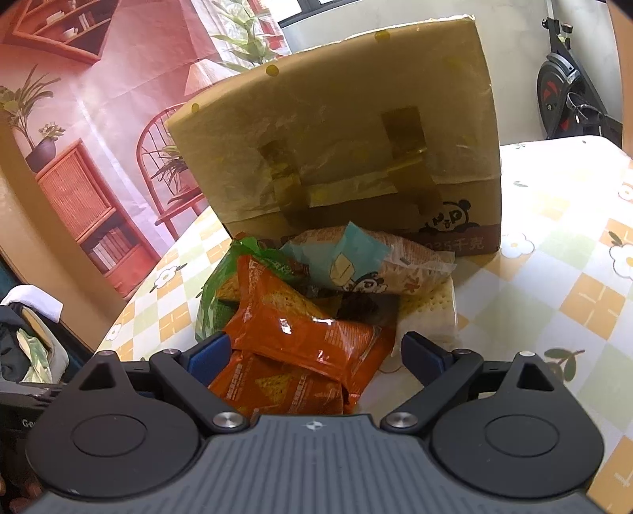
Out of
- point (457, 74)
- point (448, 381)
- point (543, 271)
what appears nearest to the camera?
point (448, 381)

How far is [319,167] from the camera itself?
0.779ft

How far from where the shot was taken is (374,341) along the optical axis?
20.5cm

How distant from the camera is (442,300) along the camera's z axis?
0.211 metres

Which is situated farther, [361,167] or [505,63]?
[505,63]

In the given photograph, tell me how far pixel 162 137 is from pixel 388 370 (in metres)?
1.088

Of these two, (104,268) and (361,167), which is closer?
(361,167)

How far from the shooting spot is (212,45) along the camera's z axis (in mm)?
928

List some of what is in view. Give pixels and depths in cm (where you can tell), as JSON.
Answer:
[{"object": "exercise bike", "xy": [570, 103]}, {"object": "orange bag", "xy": [300, 328], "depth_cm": 17.9}, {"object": "teal-and-white pack", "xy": [364, 265], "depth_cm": 18.2}, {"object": "white cracker pack", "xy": [431, 312], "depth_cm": 20.8}]

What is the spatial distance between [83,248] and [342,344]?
1025 millimetres

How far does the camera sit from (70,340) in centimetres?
84.2

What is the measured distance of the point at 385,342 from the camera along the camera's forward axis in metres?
0.211

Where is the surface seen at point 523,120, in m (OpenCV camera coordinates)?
(1.182, -0.796, 1.197)

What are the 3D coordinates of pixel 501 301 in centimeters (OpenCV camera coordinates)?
(15.8, 3.2, 20.9)

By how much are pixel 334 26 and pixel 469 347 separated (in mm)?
1627

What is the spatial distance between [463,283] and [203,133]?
276 mm

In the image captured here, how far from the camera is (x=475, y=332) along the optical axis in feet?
0.657

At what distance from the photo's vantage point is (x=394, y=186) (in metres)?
0.229
